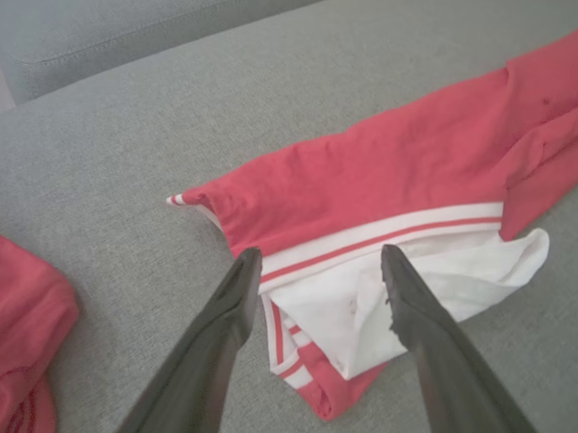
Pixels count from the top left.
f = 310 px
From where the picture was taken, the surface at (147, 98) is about 29 cm away.
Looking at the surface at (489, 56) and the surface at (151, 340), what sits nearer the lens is the surface at (151, 340).
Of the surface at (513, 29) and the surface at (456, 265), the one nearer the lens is the surface at (456, 265).
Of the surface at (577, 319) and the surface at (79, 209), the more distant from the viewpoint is the surface at (79, 209).
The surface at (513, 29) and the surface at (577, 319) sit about 32 cm from each other.
